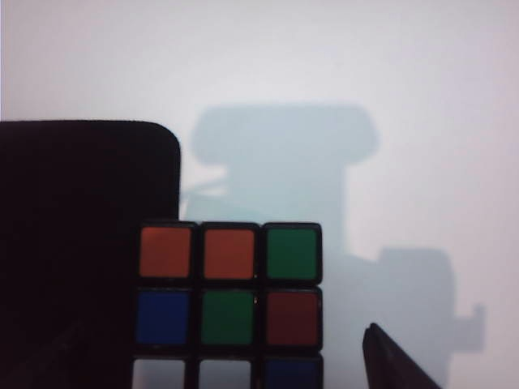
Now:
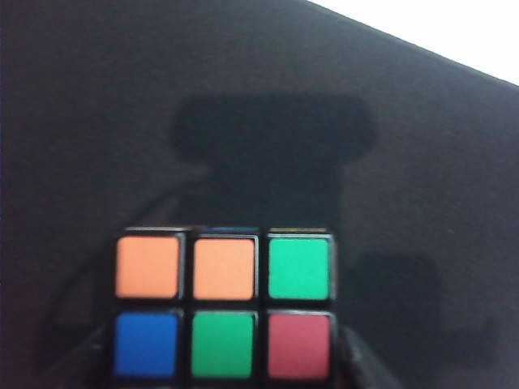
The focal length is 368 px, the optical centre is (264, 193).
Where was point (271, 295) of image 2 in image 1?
moved
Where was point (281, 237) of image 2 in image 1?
moved
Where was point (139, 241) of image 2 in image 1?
moved
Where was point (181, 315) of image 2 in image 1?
moved
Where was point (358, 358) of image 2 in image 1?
on the gripper
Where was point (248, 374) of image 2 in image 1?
moved
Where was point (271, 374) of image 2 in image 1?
moved
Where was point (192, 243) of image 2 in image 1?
moved
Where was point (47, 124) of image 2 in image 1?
out of view
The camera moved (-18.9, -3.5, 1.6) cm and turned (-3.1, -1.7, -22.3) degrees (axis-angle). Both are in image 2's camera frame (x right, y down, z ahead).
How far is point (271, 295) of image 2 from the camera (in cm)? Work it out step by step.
Same point in image 1: it moved, so can't triangulate
Estimated depth ≈ 9.7 cm
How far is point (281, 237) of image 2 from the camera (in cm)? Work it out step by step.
Same point in image 1: it moved, so can't triangulate
Estimated depth ≈ 9.8 cm
